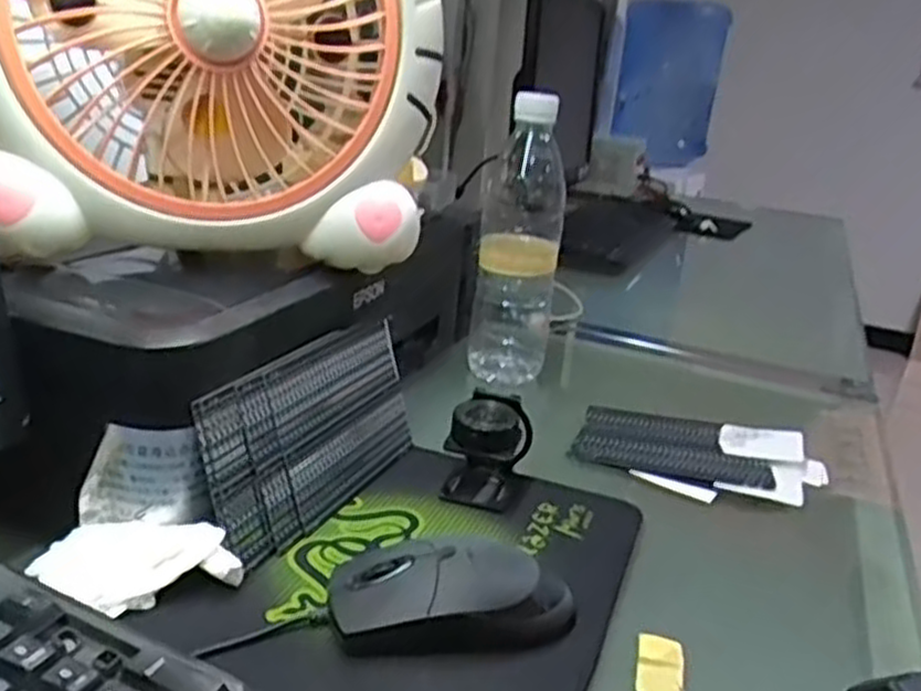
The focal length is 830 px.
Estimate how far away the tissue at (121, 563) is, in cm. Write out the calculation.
Edge pixels: (27, 576), (238, 558)
True size ≈ 9.8 cm
Size in pixels = √((238 - 27)² + (576 - 558)²) = 212 px
Distance from the camera = focal length × true size / size in pixels = 830 × 9.8 / 212 = 38.4 cm
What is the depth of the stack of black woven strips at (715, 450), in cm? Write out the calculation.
Edge pixels: (571, 445), (829, 476)
True size ≈ 18.2 cm
Size in pixels = √((829 - 571)² + (476 - 445)²) = 260 px
Distance from the camera = focal length × true size / size in pixels = 830 × 18.2 / 260 = 58.1 cm
